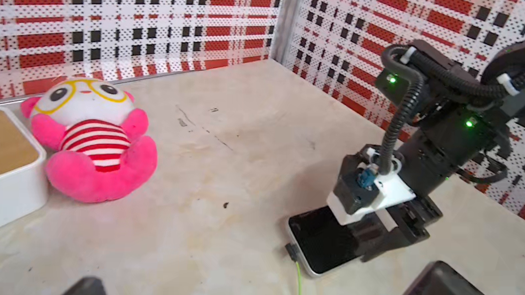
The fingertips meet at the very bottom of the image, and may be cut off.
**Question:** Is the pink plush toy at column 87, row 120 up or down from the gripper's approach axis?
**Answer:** You'd move down.

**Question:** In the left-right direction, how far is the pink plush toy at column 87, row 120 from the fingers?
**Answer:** 21.2 cm to the left or so.

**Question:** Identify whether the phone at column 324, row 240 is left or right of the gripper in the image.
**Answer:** Easy: right.

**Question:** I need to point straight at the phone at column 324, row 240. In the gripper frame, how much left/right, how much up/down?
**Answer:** Shift 7.3 cm to the right and 23.7 cm down.

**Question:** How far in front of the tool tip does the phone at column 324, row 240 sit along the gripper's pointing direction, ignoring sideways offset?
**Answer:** Roughly 23.3 cm ahead of the tips.

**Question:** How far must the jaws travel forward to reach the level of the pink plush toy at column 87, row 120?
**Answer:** That'd be 28.9 cm.

